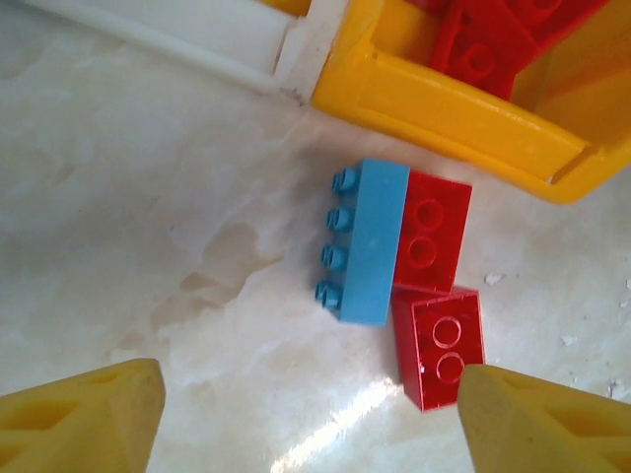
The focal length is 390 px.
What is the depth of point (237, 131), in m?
0.171
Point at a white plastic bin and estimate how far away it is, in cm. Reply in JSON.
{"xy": [197, 30], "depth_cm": 13.1}
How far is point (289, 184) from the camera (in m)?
0.175
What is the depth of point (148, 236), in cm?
16.6
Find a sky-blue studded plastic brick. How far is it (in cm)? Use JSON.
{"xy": [373, 241], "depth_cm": 14.9}
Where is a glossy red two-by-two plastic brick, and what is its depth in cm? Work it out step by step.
Position in the image: (432, 232)
Endpoints: (423, 288), (441, 178)
Size in pixels = √((441 - 423)² + (288 - 178)²) = 111 px
Actual size ≈ 4.7 cm
Distance = focal length × actual size / size in pixels = 390 × 4.7 / 111 = 16.5 cm
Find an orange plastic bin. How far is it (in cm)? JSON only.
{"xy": [454, 108], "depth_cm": 14.0}
